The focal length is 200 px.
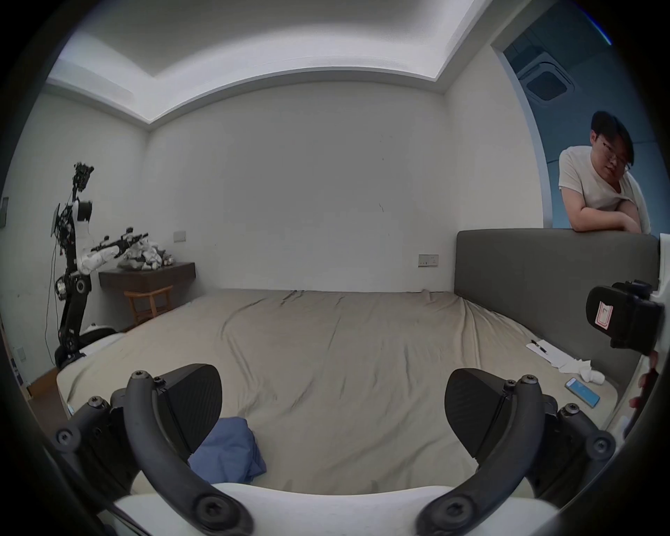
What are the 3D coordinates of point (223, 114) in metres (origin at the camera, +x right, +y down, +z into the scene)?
(-1.045, -1.447, 1.292)

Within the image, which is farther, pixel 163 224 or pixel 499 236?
pixel 163 224

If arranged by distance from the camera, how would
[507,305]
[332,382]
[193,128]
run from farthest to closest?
1. [193,128]
2. [507,305]
3. [332,382]

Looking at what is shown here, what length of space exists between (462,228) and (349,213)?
0.94m

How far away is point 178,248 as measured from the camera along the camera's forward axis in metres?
1.50

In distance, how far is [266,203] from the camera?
1426 mm

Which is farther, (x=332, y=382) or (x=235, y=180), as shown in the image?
(x=235, y=180)

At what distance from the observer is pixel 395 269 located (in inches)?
58.40

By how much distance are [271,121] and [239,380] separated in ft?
5.88

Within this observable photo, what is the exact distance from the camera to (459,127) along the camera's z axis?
1.16 m

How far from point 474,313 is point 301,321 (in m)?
0.99

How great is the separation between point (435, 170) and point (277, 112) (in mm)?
1406

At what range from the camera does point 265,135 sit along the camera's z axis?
1337 mm

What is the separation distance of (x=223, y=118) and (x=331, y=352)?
2.08m

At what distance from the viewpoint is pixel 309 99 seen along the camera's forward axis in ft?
4.20

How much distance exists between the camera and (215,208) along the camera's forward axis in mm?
1435

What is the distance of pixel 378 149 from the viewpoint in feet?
4.41

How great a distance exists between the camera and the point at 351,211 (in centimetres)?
142.4

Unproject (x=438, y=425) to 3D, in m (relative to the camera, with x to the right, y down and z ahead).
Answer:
(0.237, 0.362, 0.324)

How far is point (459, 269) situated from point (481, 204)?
1.731ft

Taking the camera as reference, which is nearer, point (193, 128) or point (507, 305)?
point (507, 305)

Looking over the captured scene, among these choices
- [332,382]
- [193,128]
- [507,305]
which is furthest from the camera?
[193,128]

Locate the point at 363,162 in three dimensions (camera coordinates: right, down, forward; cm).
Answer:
(21.0, -81.4, 136.4)
